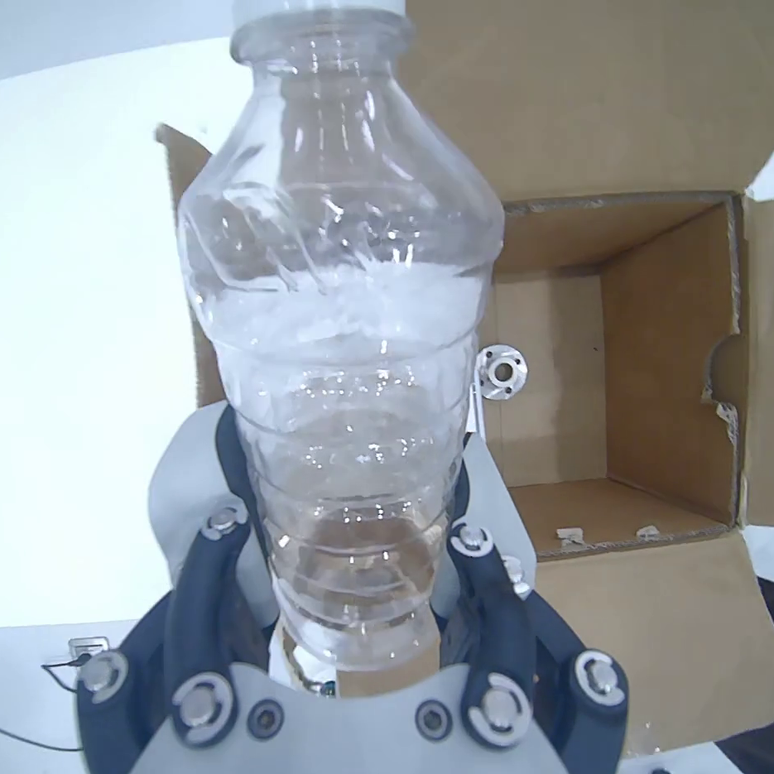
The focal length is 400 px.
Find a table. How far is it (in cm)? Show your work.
Position in the image: (45, 330)
Edge pixels: (62, 66), (100, 620)
Apparent size = √((100 − 62)² + (620 − 66)²) = 555 px
True size ≈ 59.6 cm
Distance from the camera = focal length × true size / apparent size = 400 × 59.6 / 555 = 43.0 cm
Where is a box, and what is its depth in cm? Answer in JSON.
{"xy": [666, 348], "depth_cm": 31.6}
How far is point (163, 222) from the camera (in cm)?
38.8
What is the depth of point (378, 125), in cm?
6.8
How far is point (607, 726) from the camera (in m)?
0.062
